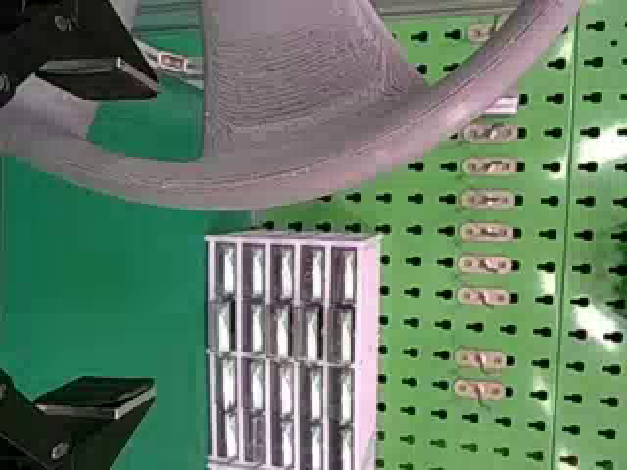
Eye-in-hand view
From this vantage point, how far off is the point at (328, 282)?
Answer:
roughly 506 mm
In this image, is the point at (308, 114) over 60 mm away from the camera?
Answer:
yep
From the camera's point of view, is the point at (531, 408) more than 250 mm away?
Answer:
yep
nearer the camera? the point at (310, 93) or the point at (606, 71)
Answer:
the point at (310, 93)
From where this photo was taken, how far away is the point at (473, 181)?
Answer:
roughly 582 mm
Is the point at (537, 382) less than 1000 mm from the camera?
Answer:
yep
